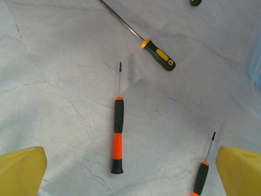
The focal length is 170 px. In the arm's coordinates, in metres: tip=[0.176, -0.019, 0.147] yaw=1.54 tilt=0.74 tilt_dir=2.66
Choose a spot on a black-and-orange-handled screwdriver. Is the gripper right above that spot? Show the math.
Black-and-orange-handled screwdriver: at (118, 134)
Spot straight below the gripper: (91, 138)
Offset right in the image ~ 0.032 m
Offset up in the image ~ 0.005 m
Image right, in the arm's axes = (cos(yaw), sin(yaw)) = (cos(1.54), sin(1.54)) = (0.031, 1.000)
Image up, in the arm's axes = (-sin(yaw), cos(yaw)) = (-1.000, 0.031)
Move = offset right * image right + offset up * image up = 0.032 * (0.031, 1.000) + 0.005 * (-1.000, 0.031) = (-0.004, 0.032) m
New position = tip + move = (0.176, -0.019) + (-0.004, 0.032) = (0.172, 0.013) m
Length of the move = sqrt((-0.004)**2 + 0.032**2) = 0.032 m
Lined up (within 0.02 m)? 0.032 >= 0.02, so no
